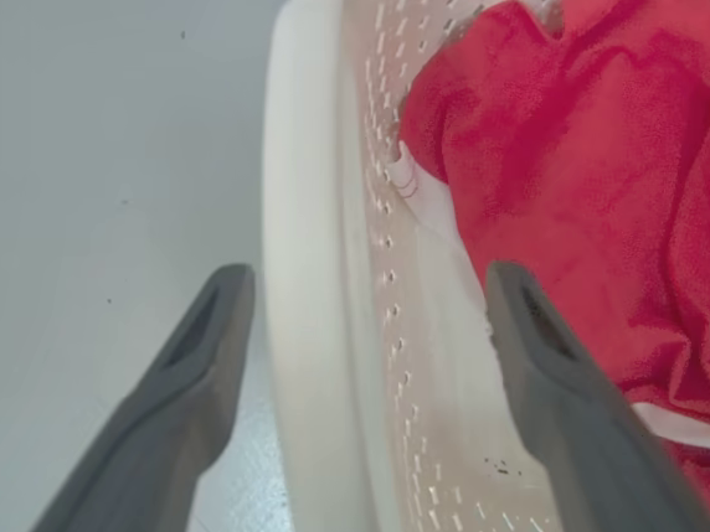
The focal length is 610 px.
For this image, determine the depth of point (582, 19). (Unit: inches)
8 inches.
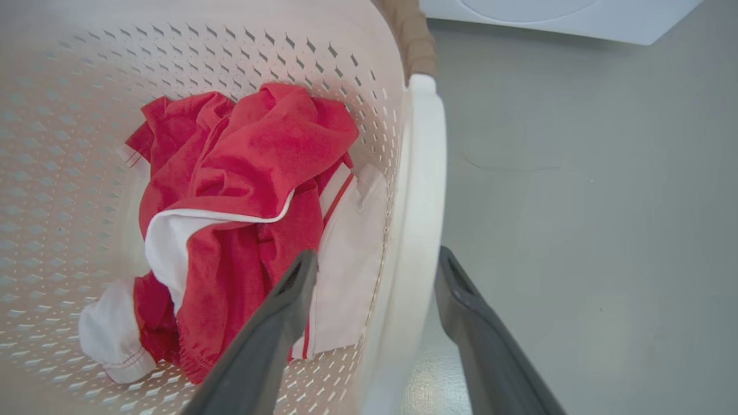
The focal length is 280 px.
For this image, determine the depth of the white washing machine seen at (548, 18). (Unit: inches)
7 inches.
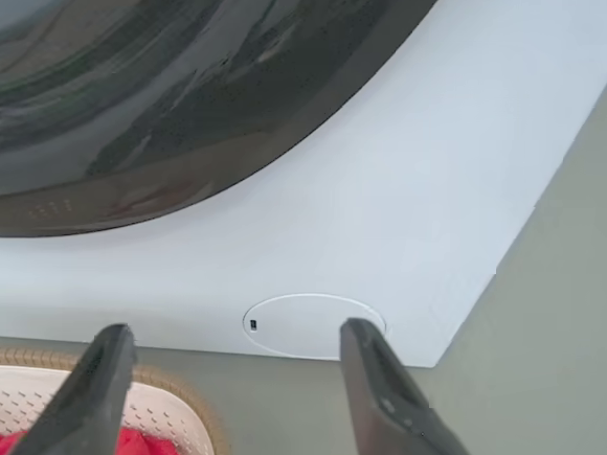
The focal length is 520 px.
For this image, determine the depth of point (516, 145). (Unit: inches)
10 inches.
